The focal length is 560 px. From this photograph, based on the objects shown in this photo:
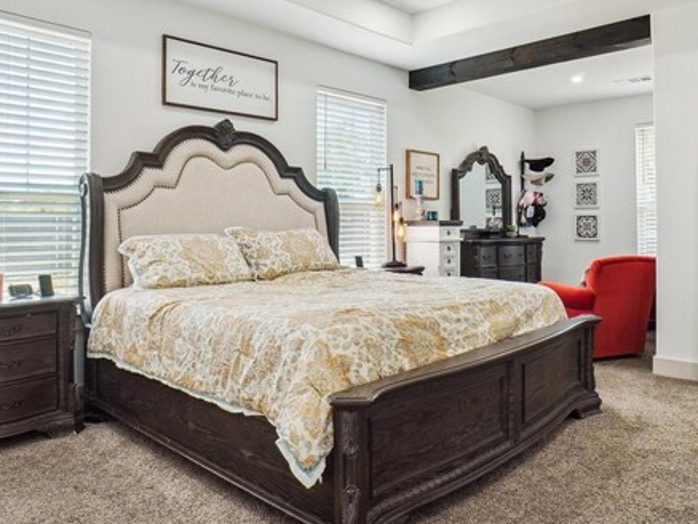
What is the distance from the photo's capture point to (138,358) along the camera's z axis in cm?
294

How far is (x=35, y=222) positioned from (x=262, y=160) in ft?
5.26

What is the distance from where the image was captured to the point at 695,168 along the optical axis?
3.74 meters

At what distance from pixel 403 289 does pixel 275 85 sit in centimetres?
250

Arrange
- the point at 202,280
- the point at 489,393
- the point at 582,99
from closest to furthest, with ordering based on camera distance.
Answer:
the point at 489,393 → the point at 202,280 → the point at 582,99

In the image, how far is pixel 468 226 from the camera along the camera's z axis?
6.43 m

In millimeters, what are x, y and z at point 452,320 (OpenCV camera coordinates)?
(457, 255, 2398)

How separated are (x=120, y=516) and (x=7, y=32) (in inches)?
113

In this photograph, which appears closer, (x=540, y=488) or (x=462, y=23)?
(x=540, y=488)

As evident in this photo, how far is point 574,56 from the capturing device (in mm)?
4472

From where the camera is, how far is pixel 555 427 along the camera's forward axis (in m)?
2.81

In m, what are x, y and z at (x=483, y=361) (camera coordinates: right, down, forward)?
(0.56, 0.42, 2.28)

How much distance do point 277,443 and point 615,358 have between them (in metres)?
3.56

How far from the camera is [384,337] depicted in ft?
6.89

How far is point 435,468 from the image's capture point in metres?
2.15

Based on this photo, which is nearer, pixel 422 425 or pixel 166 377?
pixel 422 425

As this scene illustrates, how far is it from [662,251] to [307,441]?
131 inches

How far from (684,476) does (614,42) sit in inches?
131

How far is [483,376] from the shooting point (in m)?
2.34

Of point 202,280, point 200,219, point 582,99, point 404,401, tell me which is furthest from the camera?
point 582,99

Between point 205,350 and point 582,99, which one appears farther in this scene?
point 582,99

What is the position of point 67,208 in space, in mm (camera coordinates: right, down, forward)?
(-1765, -339, 3766)

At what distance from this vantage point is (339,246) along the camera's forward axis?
517 centimetres
